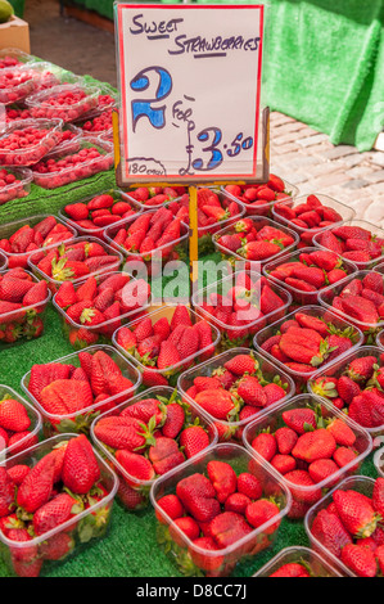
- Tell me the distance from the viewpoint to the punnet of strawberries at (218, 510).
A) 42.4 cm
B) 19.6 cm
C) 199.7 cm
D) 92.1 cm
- D) 92.1 cm
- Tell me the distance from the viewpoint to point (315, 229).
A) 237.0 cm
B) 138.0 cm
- B) 138.0 cm
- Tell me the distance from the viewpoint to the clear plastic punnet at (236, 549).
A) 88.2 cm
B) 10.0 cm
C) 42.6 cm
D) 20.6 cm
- A) 88.2 cm
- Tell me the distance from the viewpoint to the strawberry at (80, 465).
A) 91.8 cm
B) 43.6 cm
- A) 91.8 cm
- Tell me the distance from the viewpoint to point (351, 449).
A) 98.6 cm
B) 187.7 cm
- A) 98.6 cm
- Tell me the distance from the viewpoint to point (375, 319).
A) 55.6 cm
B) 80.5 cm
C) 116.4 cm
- C) 116.4 cm
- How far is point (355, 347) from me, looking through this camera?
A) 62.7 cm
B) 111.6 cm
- B) 111.6 cm
